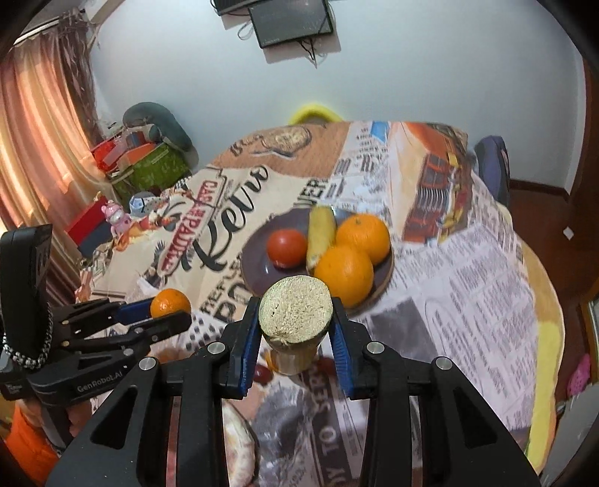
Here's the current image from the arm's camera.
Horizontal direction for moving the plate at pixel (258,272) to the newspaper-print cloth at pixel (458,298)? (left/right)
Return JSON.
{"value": "right"}
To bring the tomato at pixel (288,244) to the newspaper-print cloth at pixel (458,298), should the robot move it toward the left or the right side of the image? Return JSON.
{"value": "right"}
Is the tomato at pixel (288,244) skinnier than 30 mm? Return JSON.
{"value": false}
